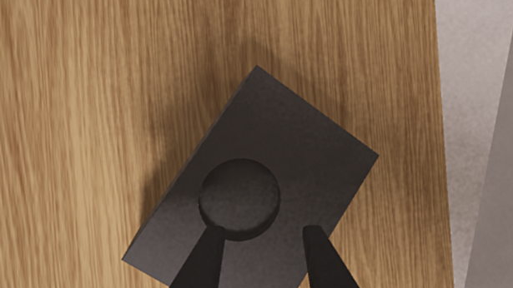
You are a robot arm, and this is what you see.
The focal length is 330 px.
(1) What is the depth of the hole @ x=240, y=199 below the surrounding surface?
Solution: 6mm
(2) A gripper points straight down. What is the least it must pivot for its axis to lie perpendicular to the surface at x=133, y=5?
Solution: 0 deg
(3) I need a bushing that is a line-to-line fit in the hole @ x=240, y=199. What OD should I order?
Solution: 40mm
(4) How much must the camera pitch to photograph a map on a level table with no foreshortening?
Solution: 11 deg
